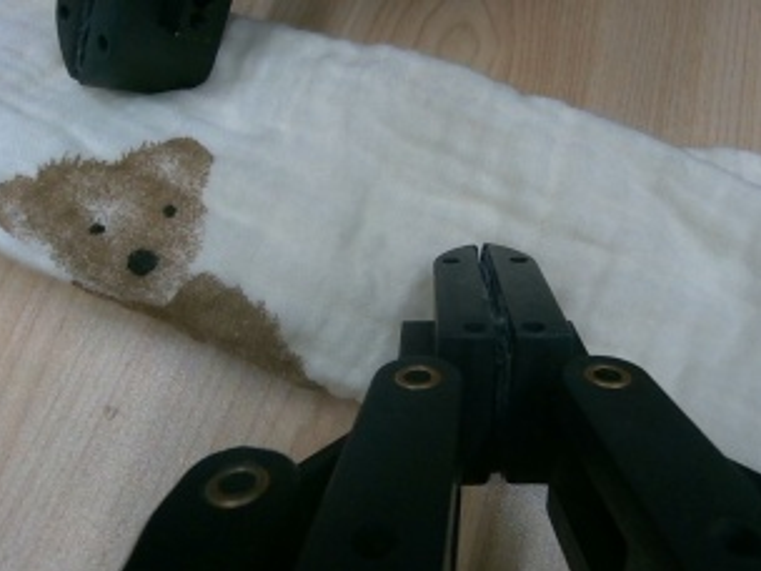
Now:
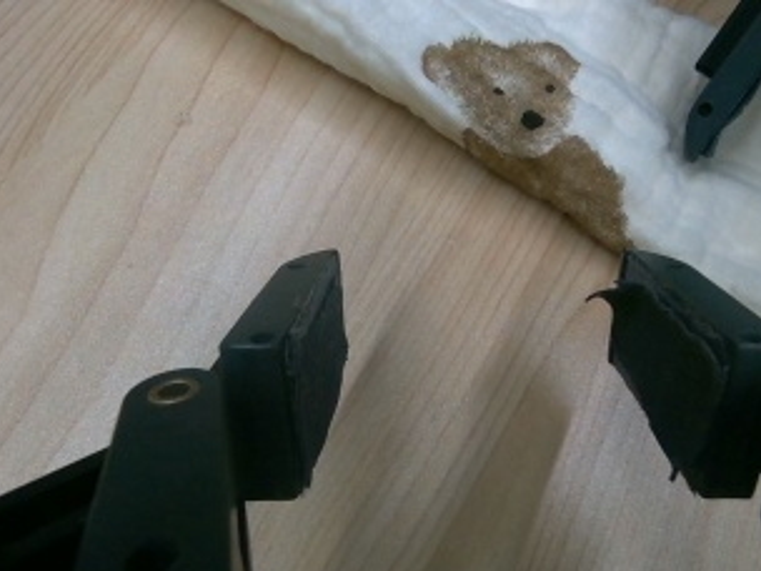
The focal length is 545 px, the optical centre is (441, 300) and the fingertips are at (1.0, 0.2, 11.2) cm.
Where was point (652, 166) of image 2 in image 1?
[324, 286]
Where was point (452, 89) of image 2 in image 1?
[35, 237]
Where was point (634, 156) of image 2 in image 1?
[296, 279]
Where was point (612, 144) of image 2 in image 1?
[260, 270]
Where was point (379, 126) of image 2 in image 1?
[8, 277]
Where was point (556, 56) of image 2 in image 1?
[180, 159]
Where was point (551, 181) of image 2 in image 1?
[194, 329]
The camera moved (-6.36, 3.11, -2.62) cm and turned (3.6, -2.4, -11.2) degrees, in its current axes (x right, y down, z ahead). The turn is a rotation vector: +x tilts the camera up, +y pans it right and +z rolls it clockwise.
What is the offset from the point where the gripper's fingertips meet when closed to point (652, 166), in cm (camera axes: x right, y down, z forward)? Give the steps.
Same point in image 1: (324, 286)
Lens distortion: small
With the camera's turn undone = (324, 286) rotated by (-3.6, 2.4, 11.2) degrees = (349, 300)
Shift in x = 349 - 652 = -303 px
Pixels from centre = 349 - 441 = -92 px
Depth = (focal length * move right - pixels from centre * move ahead) / shift = (545 * (-6.36) - (-92) * (-2.62)) / (-303) = (-3466.2 - 241.04) / (-303) = -3707.24 / (-303) = 12.2 cm
Right of the camera = (x - centre x) * depth / focal length = (652 - 441) * 12.2 / 545 = 4.7 cm
Down from the camera = (y - centre y) * depth / focal length = (166 - 300) * 12.2 / 545 = -3.0 cm
Offset = (right, down, depth) - fingertips = (4.7, -3.0, 12.2) - (1.0, 0.2, 11.2) = (3.7, -3.2, 1.0) cm
Between the fingers? no
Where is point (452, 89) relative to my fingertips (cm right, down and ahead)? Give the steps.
Same point in image 1: (35, 237)
Lens distortion: small
With the camera's turn undone = (35, 237) rotated by (-3.6, 2.4, 11.2) degrees = (89, 200)
Shift in x = 89 - 452 = -363 px
Pixels from centre = 89 - 441 = -352 px
Depth = (focal length * move right - pixels from centre * move ahead) / shift = (545 * (-6.36) - (-352) * (-2.62)) / (-363) = (-3466.2 - 922.24) / (-363) = -4388.44 / (-363) = 12.1 cm
Right of the camera = (x - centre x) * depth / focal length = (452 - 441) * 12.1 / 545 = 0.2 cm
Down from the camera = (y - centre y) * depth / focal length = (89 - 300) * 12.1 / 545 = -4.7 cm
Offset = (right, down, depth) - fingertips = (0.2, -4.7, 12.1) - (1.0, 0.2, 11.2) = (-0.8, -4.9, 0.9) cm
Between the fingers? no
